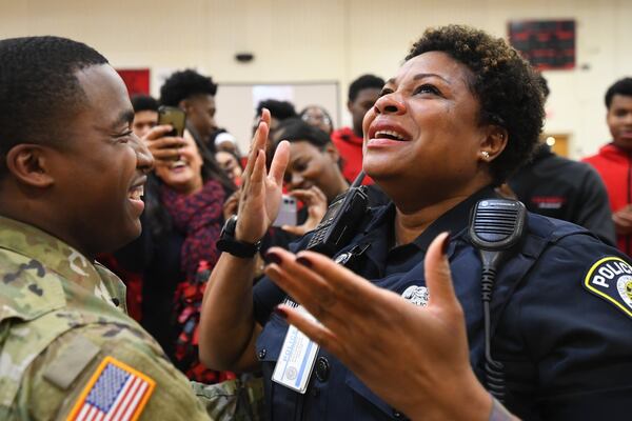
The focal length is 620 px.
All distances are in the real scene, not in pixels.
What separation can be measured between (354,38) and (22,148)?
7.68m

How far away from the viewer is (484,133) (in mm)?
1400

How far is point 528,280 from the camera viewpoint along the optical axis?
3.62ft

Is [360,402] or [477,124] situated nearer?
[360,402]

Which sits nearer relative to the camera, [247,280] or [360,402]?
[360,402]

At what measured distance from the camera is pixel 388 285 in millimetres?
1255

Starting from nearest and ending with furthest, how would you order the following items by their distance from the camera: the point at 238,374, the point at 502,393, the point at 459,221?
the point at 502,393
the point at 459,221
the point at 238,374

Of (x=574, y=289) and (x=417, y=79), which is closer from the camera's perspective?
(x=574, y=289)

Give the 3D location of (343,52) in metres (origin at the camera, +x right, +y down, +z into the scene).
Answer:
(0.37, -2.09, 8.21)

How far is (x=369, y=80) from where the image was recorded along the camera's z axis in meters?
4.03

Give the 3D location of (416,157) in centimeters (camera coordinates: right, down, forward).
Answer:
(21, -11, 133)

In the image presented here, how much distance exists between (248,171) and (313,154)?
3.62 ft

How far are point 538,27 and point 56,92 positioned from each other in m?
8.13

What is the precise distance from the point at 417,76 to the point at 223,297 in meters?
0.68

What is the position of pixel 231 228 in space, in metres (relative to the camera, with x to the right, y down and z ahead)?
(-0.20, 0.04, 1.50)

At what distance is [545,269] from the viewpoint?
1.11 meters

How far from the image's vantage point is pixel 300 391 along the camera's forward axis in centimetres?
126

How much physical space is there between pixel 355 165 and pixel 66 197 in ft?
9.15

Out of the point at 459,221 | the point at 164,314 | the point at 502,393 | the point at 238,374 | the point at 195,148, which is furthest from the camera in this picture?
the point at 195,148

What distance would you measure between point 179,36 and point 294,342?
739 centimetres

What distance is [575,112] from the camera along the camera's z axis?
8.32m

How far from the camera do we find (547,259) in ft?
3.68

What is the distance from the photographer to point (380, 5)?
26.9ft
